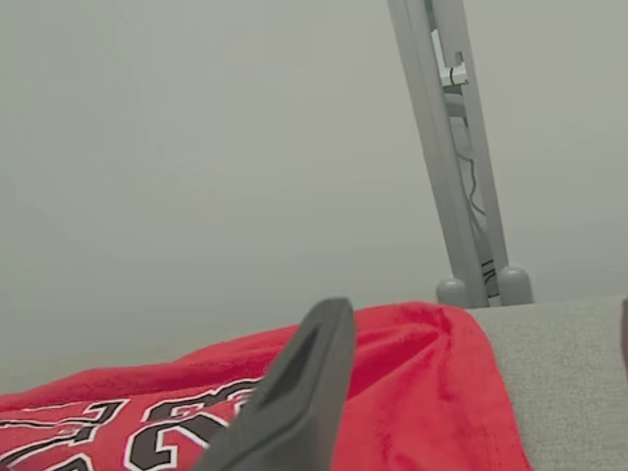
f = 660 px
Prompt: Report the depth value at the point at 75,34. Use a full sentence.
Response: Relative to the camera, the point at 75,34 sits at a depth of 797 mm.

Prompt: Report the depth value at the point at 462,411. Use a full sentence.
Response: Relative to the camera, the point at 462,411 sits at a depth of 342 mm.

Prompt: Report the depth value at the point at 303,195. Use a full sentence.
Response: Relative to the camera, the point at 303,195 sits at a depth of 804 mm.

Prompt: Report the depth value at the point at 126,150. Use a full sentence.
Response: Relative to the camera, the point at 126,150 sits at a depth of 845 mm.

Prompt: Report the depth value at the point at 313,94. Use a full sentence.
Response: Relative to the camera, the point at 313,94 sits at a depth of 745 mm.

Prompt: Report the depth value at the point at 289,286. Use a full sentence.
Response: Relative to the camera, the point at 289,286 sits at a depth of 866 mm.

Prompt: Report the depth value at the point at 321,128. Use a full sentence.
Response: The point at 321,128 appears at a camera distance of 760 mm.

